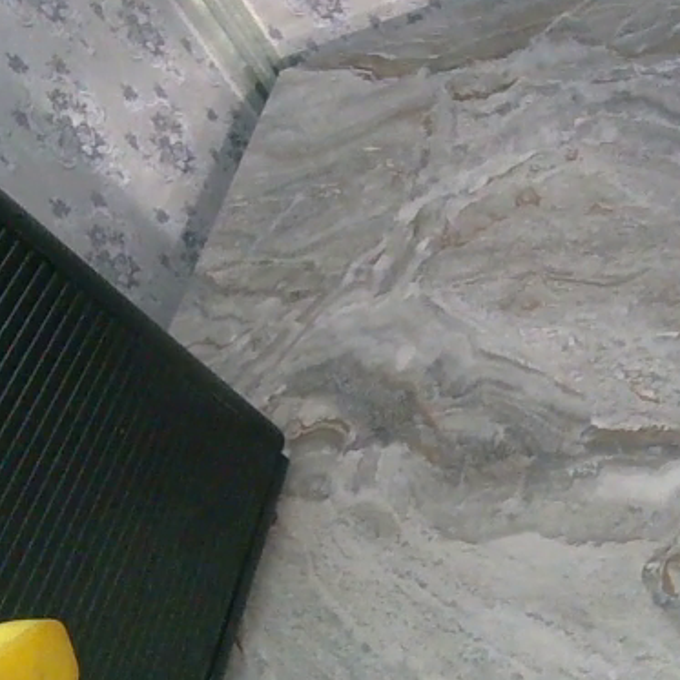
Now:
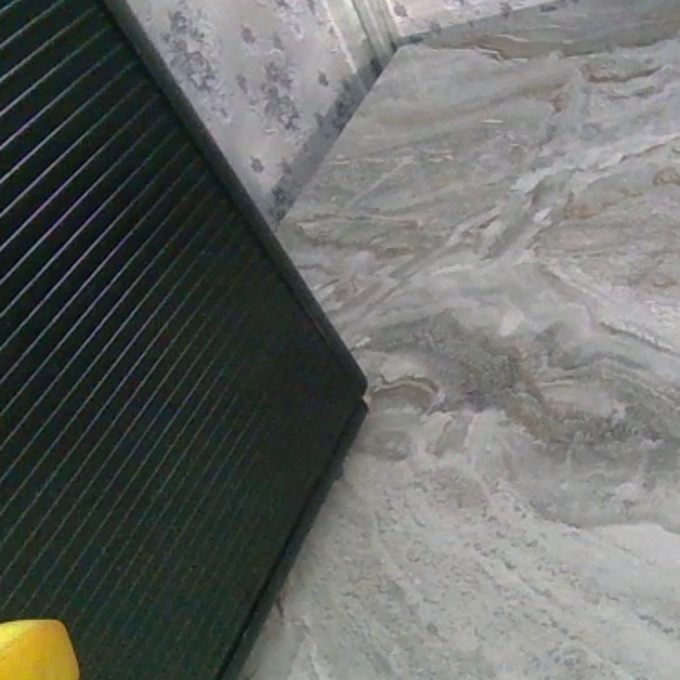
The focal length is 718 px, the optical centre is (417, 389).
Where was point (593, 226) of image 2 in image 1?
[468, 253]
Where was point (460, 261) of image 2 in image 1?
[356, 299]
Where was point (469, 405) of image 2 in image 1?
[377, 441]
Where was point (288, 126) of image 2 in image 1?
[186, 170]
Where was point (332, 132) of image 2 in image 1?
[230, 164]
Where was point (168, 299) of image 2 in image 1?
[89, 428]
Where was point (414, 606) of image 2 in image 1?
[350, 630]
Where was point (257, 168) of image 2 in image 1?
[163, 218]
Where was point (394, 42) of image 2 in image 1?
[275, 65]
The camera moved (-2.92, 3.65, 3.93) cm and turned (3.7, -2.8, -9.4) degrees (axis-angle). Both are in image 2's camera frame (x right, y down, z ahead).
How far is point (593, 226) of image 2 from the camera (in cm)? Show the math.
Same point in image 1: (468, 253)
Lens distortion: small
Corrected for the turn = (468, 253) rotated by (-3.7, 2.8, 9.4) degrees = (520, 313)
Shift in y = 313 − 226 = 87 px
Pixels from centre = 313 − 389 = -76 px
Depth = (focal length × move down − pixels from centre × move ahead) / shift = (718 × 3.65 − (-76) × 3.93) / 87 = (2620.7 − (-298.68)) / 87 = 2919.38 / 87 = 33.6 cm
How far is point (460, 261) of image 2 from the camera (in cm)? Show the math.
Same point in image 1: (356, 299)
Lens distortion: small
Corrected for the turn = (356, 299) rotated by (-3.7, 2.8, 9.4) degrees = (403, 340)
Shift in y = 340 − 261 = 79 px
Pixels from centre = 340 − 389 = -49 px
Depth = (focal length × move down − pixels from centre × move ahead) / shift = (718 × 3.65 − (-49) × 3.93) / 79 = (2620.7 − (-192.57)) / 79 = 2813.27 / 79 = 35.6 cm
